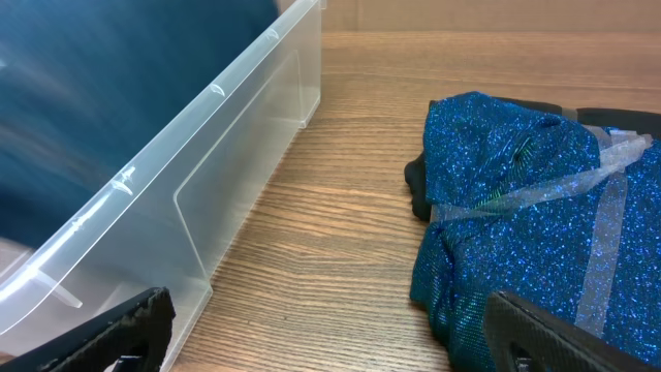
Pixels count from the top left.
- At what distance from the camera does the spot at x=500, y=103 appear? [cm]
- Roughly 24.3 centimeters.
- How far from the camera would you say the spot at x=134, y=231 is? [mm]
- Roughly 150 millimeters.
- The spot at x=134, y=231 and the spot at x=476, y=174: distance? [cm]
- Roughly 19.2 centimeters.
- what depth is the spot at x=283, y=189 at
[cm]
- Roughly 31.7 centimeters.
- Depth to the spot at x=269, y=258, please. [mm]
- Roughly 265 millimeters.
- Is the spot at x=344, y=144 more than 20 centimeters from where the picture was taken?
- Yes.
